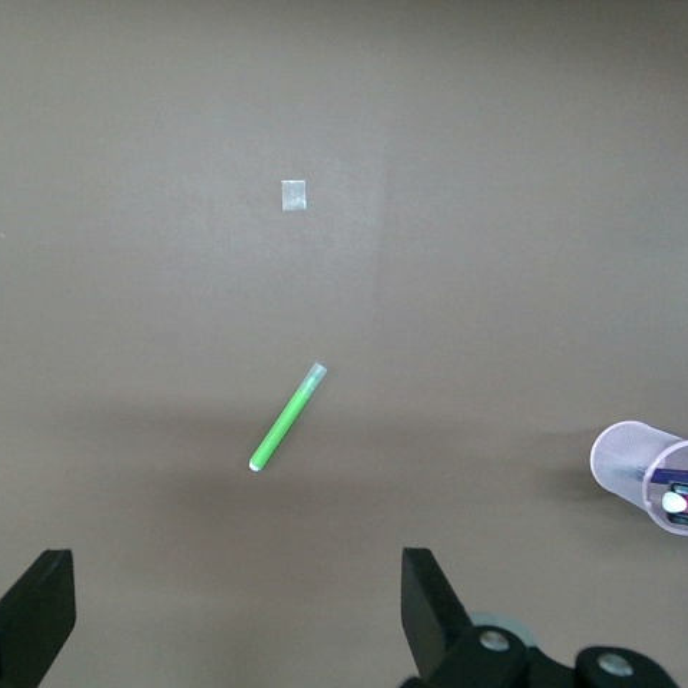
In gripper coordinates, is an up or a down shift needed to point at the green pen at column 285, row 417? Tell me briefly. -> You'd move down.
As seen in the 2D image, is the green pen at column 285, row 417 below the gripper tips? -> No.
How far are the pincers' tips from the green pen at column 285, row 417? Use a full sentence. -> From the fingertips, the distance to the green pen at column 285, row 417 comes to 0.412 m.
